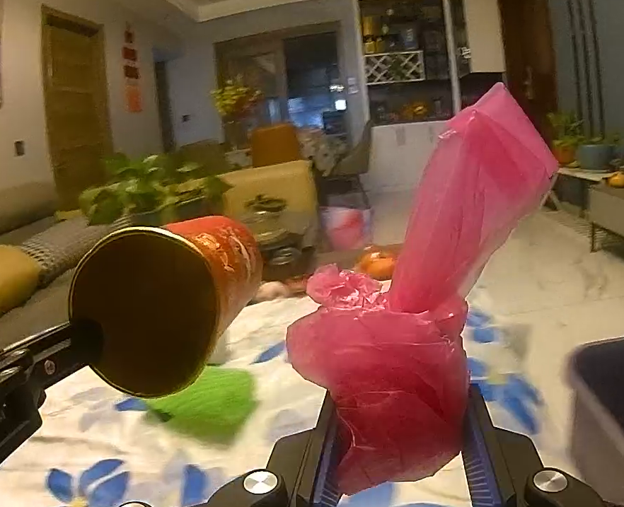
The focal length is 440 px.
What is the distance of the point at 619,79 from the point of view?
2.092 m

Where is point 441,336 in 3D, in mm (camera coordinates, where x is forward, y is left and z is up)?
(107, -33, -21)

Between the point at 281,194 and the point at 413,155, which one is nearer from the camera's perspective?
the point at 281,194

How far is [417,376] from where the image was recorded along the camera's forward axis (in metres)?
0.104

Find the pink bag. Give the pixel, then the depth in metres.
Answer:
(405,341), 0.108 metres

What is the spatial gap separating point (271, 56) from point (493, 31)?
2.566 m

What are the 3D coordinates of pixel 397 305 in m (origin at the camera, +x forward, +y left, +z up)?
(0.119, -0.023, -0.014)

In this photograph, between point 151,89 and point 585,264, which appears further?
point 151,89

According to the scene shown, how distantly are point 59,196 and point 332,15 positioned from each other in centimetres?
364.6

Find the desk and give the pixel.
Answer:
(86, 503)

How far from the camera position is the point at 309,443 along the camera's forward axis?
0.091 metres

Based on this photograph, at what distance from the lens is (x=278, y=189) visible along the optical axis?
7.608ft

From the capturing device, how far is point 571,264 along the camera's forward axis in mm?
2001

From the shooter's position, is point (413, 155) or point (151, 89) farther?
point (413, 155)

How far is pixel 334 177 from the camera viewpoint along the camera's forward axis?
12.114ft

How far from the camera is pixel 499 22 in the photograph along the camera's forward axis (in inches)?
152.70

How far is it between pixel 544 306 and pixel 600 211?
806 mm

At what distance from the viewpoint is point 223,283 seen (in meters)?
0.159

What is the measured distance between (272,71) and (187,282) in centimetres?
534.7
